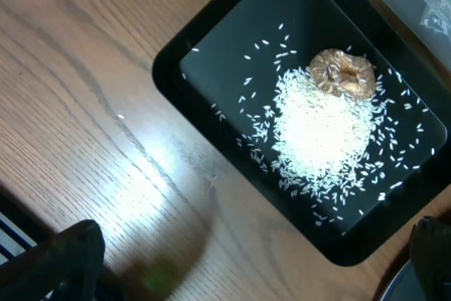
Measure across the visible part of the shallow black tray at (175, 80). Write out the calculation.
Physical size ≈ 19.6 cm
Edge pixels: (246, 177), (392, 30)
Apparent size = √((392 - 246)² + (177 - 30)²) = 207 px
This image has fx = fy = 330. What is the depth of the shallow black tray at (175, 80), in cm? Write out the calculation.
Depth = focal length × physical size / apparent size = 330 × 19.6 / 207 = 31.2 cm
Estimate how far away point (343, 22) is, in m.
0.318
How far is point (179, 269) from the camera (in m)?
0.352
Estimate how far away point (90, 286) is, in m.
0.088
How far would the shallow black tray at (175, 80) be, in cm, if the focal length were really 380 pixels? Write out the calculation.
Depth = focal length × physical size / apparent size = 380 × 19.6 / 207 = 36.0 cm
